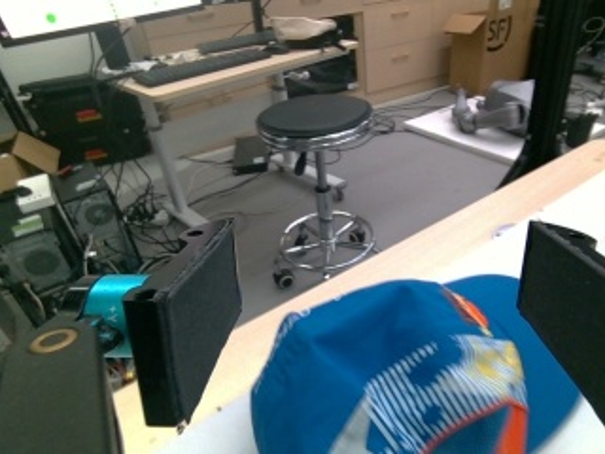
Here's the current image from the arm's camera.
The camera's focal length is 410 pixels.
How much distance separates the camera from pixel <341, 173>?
205 centimeters
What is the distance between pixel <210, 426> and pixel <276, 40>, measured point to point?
159 centimeters
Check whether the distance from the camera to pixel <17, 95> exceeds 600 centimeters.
no
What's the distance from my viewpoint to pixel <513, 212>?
48 centimeters
